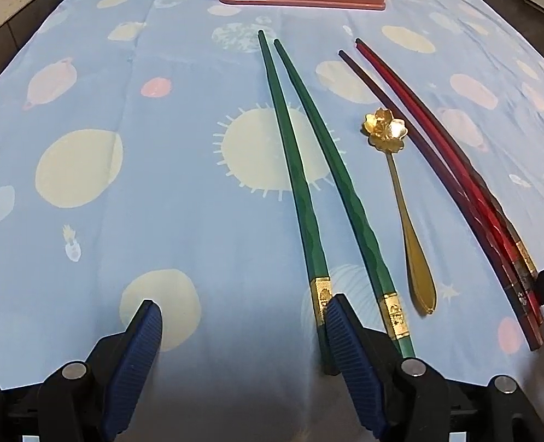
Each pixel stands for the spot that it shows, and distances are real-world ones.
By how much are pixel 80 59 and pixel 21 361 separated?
0.708 feet

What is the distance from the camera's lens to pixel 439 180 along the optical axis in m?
0.18

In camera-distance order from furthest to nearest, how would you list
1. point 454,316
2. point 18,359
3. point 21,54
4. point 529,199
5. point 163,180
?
1. point 21,54
2. point 529,199
3. point 163,180
4. point 454,316
5. point 18,359

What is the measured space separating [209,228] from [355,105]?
0.12m

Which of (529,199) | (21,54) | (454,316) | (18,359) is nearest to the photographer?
(18,359)

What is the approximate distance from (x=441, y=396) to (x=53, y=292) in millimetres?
147

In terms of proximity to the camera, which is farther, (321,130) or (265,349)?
(321,130)

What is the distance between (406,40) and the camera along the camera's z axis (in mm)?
265

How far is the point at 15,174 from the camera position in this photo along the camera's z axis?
0.491 ft

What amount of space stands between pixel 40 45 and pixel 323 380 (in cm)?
33.1

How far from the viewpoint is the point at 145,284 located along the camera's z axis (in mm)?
130

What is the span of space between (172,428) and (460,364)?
0.12 metres

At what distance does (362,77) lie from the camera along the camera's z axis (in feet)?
0.71

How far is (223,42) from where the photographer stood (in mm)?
226

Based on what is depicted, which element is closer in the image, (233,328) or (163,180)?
(233,328)

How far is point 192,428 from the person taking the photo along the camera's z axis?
0.337 ft

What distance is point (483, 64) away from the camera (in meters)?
0.27

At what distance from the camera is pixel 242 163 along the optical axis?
16.7cm

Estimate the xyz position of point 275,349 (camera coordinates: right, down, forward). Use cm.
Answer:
(0.2, 4.9, 12.2)

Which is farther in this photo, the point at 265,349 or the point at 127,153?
the point at 127,153

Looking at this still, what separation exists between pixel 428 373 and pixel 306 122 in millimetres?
149

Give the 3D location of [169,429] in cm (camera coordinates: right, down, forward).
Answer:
(-3.5, 7.6, 10.1)

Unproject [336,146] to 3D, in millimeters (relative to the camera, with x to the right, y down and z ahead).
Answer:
(36, -41, 180)
